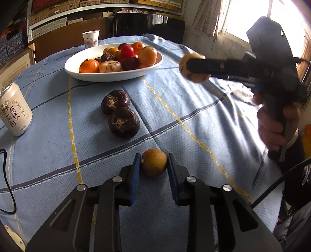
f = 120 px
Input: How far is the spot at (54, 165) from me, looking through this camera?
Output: Maybe 10.8 cm.
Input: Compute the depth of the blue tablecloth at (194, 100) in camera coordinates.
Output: It's about 22.7 cm away.
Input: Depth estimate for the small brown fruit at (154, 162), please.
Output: Approximately 11.2 cm.
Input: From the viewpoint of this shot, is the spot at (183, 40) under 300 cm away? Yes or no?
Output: yes
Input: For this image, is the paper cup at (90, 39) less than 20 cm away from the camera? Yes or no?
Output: no
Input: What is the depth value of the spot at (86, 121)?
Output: Around 15.8 cm.
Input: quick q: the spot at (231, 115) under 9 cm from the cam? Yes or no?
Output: no
